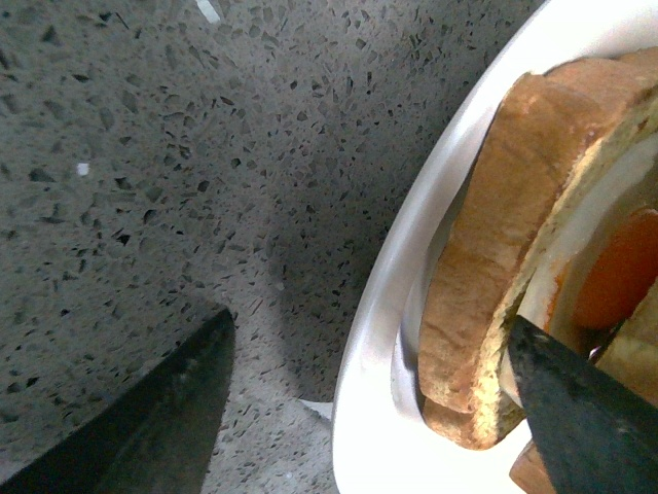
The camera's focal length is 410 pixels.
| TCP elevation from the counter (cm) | 1.6 |
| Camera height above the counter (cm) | 7.6 |
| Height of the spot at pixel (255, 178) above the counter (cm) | 0.0 |
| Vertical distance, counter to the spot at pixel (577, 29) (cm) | 3.0 |
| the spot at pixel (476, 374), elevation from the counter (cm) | 3.0 |
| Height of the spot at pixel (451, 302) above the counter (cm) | 2.3 |
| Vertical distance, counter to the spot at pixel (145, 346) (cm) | 0.0 |
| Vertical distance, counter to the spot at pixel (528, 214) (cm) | 3.7 |
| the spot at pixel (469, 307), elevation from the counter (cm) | 2.8 |
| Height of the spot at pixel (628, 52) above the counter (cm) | 3.0 |
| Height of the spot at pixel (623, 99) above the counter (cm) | 4.1 |
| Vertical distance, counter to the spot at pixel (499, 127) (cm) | 3.0 |
